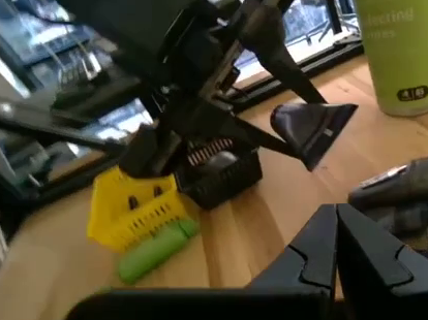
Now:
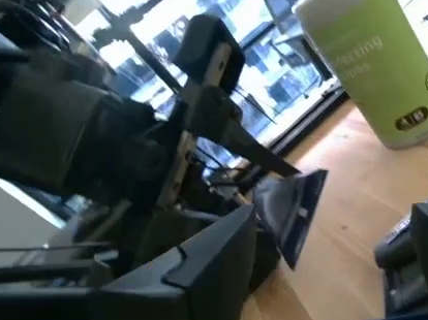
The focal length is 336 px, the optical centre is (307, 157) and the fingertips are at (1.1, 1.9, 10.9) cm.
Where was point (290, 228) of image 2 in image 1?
[313, 143]
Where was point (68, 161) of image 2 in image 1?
[163, 37]
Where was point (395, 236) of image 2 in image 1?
[370, 185]
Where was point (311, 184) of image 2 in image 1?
[341, 113]
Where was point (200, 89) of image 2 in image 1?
[262, 6]
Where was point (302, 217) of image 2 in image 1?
[327, 135]
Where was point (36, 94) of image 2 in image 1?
out of view
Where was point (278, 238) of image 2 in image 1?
[300, 149]
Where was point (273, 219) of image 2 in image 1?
[293, 134]
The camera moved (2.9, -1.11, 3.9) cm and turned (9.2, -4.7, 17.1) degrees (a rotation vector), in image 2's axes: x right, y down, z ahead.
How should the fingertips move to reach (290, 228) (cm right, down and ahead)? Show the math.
Same point in image 1: (313, 143)
Lens distortion: small
With the camera's turn undone = (313, 143) rotated by (-9.2, 4.7, -17.1) degrees = (344, 191)
Disparity in x = 344 - 290 = 54 px
Pixels from centre = 344 - 307 = 37 px
Depth = (focal length × move right - pixels from centre × move ahead) / disparity = (336 × 2.9 - 37 × 3.9) / 54 = (974.4 - 144.3) / 54 = 830.1 / 54 = 15.4 cm
Right of the camera = (x - centre x) × depth / focal length = (290 - 307) × 15.4 / 336 = -0.8 cm
Down from the camera = (y - centre y) × depth / focal length = (228 - 157) × 15.4 / 336 = 3.3 cm
Offset = (right, down, depth) - fingertips = (-0.8, 3.3, 15.4) - (1.1, 1.9, 10.9) = (-1.9, 1.4, 4.5) cm
If I closed now, would that point be between the fingertips? no
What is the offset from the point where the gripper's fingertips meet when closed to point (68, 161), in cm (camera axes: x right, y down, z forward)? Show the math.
Same point in image 1: (163, 37)
Lens distortion: small
With the camera's turn undone = (163, 37) rotated by (-9.2, 4.7, -17.1) degrees = (179, 137)
Disparity in x = 179 - 68 = 111 px
Pixels from centre = 179 - 307 = -128 px
Depth = (focal length × move right - pixels from centre × move ahead) / disparity = (336 × 2.9 - (-128) × 3.9) / 111 = (974.4 - (-499.2)) / 111 = 1473.6 / 111 = 13.3 cm
Right of the camera = (x - centre x) × depth / focal length = (68 - 307) × 13.3 / 336 = -9.5 cm
Down from the camera = (y - centre y) × depth / focal length = (161 - 157) × 13.3 / 336 = 0.2 cm
Offset = (right, down, depth) - fingertips = (-9.5, 0.2, 13.3) - (1.1, 1.9, 10.9) = (-10.6, -1.7, 2.4) cm
If I closed now, would that point be between the fingertips? no
